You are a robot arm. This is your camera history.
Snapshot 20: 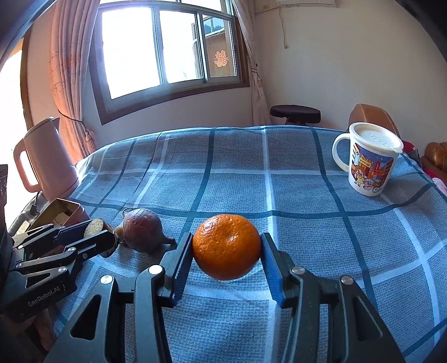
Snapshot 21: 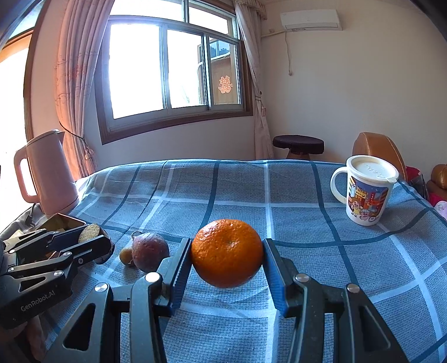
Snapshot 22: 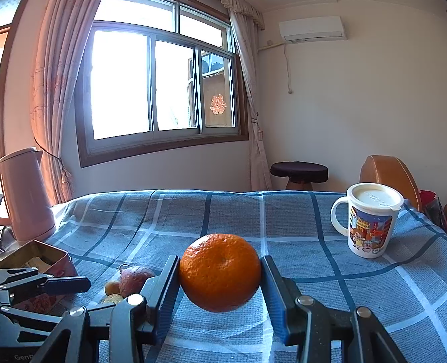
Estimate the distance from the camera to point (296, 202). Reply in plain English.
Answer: The camera is separated from point (296, 202) by 36.9 cm.
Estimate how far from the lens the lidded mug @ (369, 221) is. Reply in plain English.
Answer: Measured from the camera, the lidded mug @ (369, 221) is 23.1 cm away.
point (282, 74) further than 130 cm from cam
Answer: yes
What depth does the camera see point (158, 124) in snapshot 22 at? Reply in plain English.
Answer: The z-distance from the camera to point (158, 124) in snapshot 22 is 156.1 cm.
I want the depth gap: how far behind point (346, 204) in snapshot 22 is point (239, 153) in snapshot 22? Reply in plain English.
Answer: The range offset of point (239, 153) in snapshot 22 beyond point (346, 204) in snapshot 22 is 199.7 cm.
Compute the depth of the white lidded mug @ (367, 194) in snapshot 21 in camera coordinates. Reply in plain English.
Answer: The distance from the camera to the white lidded mug @ (367, 194) in snapshot 21 comes out to 20.6 cm.
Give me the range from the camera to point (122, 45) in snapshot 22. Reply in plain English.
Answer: From where the picture was taken, point (122, 45) in snapshot 22 is about 117.0 cm away.
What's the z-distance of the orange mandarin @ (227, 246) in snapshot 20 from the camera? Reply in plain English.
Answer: The orange mandarin @ (227, 246) in snapshot 20 sits 9.8 cm from the camera.
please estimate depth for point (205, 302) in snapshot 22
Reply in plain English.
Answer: The camera sees point (205, 302) in snapshot 22 at a depth of 8.8 cm.
